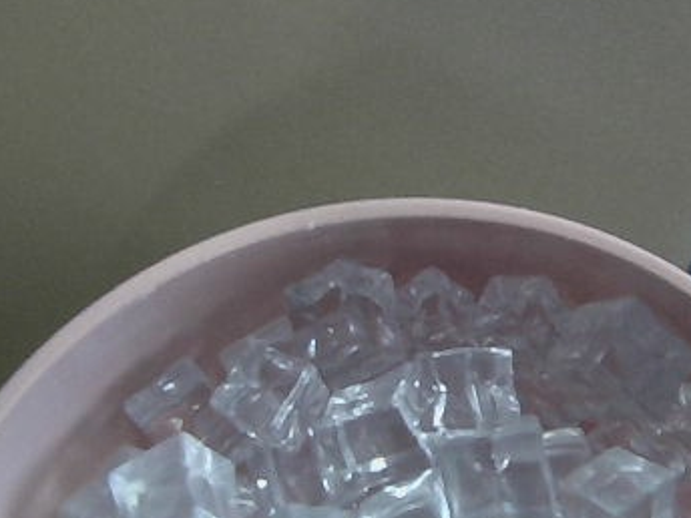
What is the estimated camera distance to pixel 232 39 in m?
0.267

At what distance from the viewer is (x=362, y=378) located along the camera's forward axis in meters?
0.223

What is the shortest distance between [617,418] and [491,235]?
6.1cm

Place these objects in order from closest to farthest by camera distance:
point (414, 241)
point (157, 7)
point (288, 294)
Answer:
point (414, 241), point (288, 294), point (157, 7)

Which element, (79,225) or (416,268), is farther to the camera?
(79,225)

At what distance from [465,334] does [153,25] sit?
0.125 m

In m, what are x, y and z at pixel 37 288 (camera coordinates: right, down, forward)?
(-0.086, 0.008, 0.272)

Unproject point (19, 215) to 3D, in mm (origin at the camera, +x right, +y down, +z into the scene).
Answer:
(-91, -12, 271)

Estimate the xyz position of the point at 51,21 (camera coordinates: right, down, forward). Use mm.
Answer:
(-81, -66, 267)

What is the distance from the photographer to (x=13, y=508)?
0.691 ft

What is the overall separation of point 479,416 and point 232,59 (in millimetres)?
124

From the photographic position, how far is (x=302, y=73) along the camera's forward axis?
26.7cm

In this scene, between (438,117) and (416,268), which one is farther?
(438,117)

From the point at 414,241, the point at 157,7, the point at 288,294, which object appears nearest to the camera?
the point at 414,241

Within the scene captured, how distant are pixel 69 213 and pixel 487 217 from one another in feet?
0.468

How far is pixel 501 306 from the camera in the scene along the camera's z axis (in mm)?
224

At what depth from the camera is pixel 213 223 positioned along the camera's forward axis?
0.887 ft

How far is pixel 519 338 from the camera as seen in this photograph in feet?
0.725

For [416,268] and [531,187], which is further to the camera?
[531,187]

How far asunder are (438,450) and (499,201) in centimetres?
8.5

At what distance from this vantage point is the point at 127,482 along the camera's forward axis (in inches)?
8.30

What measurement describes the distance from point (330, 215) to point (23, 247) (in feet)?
0.431

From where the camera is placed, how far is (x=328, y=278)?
226 mm
